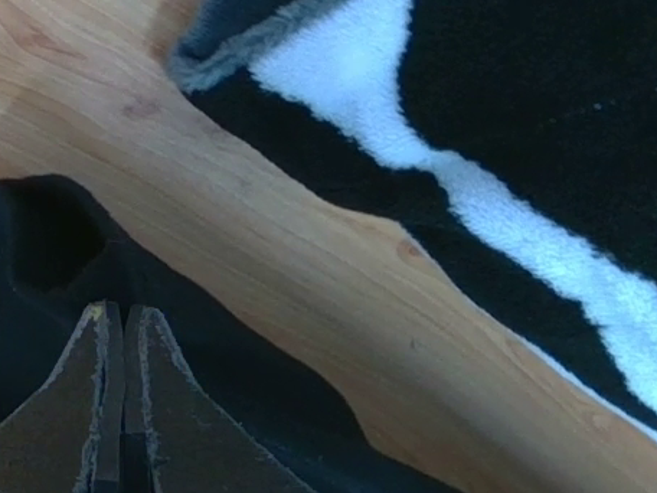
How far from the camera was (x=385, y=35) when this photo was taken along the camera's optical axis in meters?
0.206

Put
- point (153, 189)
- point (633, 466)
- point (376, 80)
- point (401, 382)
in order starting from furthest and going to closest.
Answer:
point (633, 466) → point (401, 382) → point (153, 189) → point (376, 80)

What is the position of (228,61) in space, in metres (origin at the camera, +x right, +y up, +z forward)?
(-0.023, 0.042, 0.210)

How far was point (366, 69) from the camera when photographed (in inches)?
8.32

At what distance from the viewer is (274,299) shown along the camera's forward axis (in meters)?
0.273

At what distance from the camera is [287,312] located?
0.277m

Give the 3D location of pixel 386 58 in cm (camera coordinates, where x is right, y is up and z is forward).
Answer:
(1.2, 4.1, 20.9)

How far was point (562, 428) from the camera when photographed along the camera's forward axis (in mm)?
352

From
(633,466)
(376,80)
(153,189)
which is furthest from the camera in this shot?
(633,466)

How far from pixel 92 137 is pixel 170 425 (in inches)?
5.78

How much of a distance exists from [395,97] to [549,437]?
0.589 feet

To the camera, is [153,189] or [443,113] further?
[153,189]

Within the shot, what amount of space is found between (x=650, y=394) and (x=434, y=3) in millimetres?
100

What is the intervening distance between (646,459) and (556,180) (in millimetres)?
204

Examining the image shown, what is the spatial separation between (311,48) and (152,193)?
0.202 ft

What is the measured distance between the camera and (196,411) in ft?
0.325

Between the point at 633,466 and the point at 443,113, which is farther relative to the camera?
the point at 633,466

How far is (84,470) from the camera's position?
0.264 ft

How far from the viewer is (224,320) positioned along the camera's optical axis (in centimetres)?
26.4

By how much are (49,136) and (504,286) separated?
4.49 inches

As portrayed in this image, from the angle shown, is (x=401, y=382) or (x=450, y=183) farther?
(x=401, y=382)

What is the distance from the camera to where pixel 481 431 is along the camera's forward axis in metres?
0.334

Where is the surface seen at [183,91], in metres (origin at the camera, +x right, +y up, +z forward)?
(-0.034, 0.036, 0.215)
